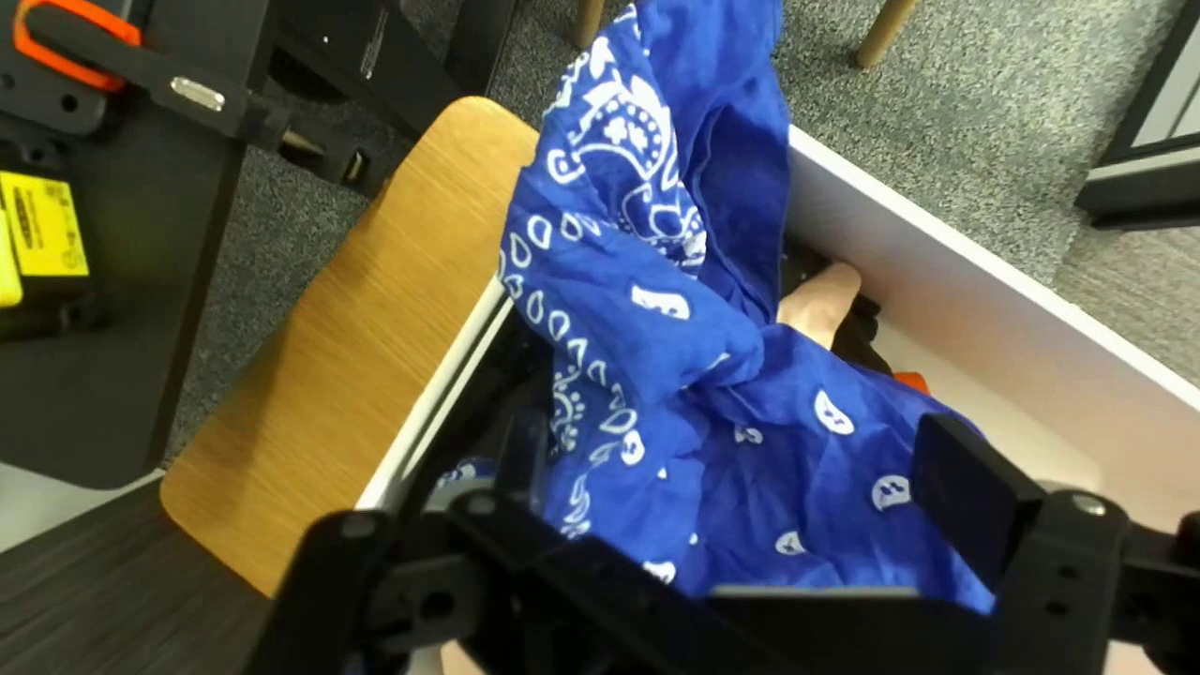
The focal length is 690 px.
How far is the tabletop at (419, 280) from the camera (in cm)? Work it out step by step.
Physical size: about 31.2 cm
Edges: (210, 553), (534, 131)
Apparent size = sqrt((534 - 210)^2 + (553 - 131)^2) = 532 px
Distance = focal length * physical size / apparent size = 690 * 31.2 / 532 = 40.5 cm
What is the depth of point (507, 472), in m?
0.128
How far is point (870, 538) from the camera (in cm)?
25.2
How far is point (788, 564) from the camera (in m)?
0.249
